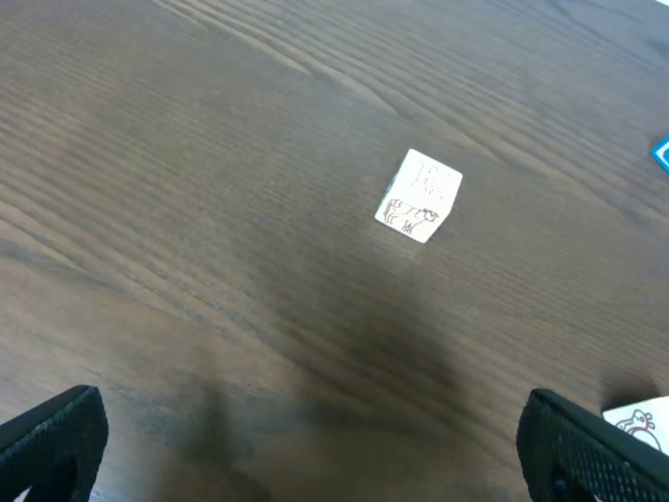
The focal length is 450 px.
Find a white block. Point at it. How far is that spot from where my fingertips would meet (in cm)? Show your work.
Where the fingertips would meet: at (304, 411), depth ≈ 9.5 cm
White block: at (421, 194), depth ≈ 21.8 cm
Ahead = object depth − fingertip depth = 21.8 − 9.5 = 12.3 cm
Right of the fingertips ≈ 5.5 cm
Down from the fingertips ≈ -6.1 cm
Total distance = √(ahead² + right² + down²) = √(12.3² + 5.5² + (-6.1)²) = 14.8 cm
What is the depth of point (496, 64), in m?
0.34
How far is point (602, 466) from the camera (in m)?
0.07
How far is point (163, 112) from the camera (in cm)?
24.7
